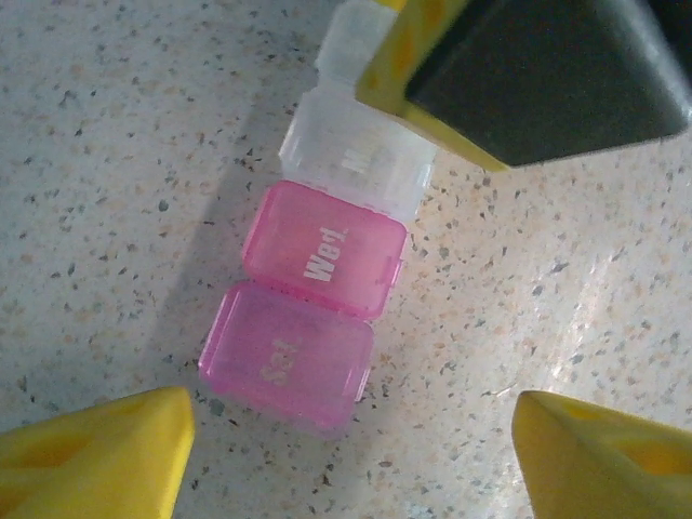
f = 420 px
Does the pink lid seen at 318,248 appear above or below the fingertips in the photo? Above
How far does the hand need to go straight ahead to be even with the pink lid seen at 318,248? 1.3 in
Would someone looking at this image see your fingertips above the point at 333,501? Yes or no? Yes
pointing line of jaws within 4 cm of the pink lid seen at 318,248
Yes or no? Yes
